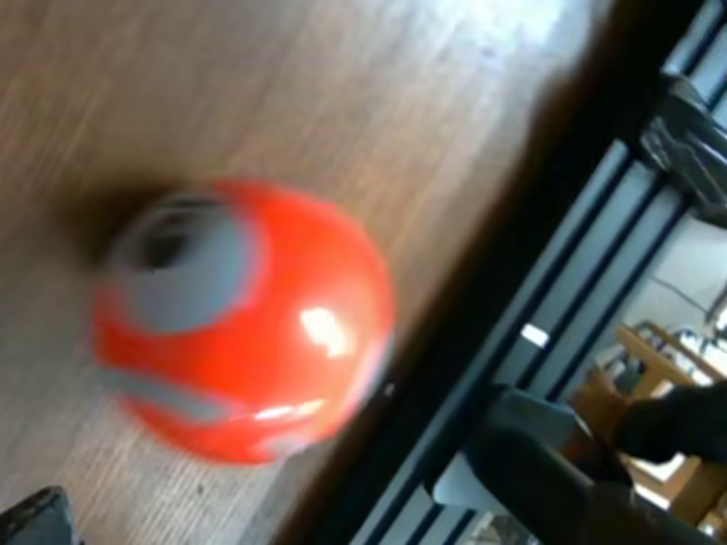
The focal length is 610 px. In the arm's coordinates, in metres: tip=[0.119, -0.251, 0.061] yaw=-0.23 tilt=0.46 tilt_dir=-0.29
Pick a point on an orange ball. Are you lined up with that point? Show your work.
Orange ball: pixel (245, 311)
Where the gripper would land: (279, 433)
Error right in the image ≈ -0.004 m
Error up in the image ≈ 0.025 m
Image right, in the arm's axes = (cos(yaw), sin(yaw)) = (cos(-0.23), sin(-0.23)) = (0.974, -0.228)
Image up, in the arm's axes = (-sin(yaw), cos(yaw)) = (0.228, 0.974)
Move = error right × image right + error up × image up = -0.004 × (0.974, -0.228) + 0.025 × (0.228, 0.974) = (0.002, 0.025) m
New position = tip + move = (0.119, -0.251) + (0.002, 0.025) = (0.121, -0.226) m
Distance to move = √(0.002² + 0.025²) = 0.025 m
Lined up (within 0.02 m)? 0.025 ≥ 0.02, so no
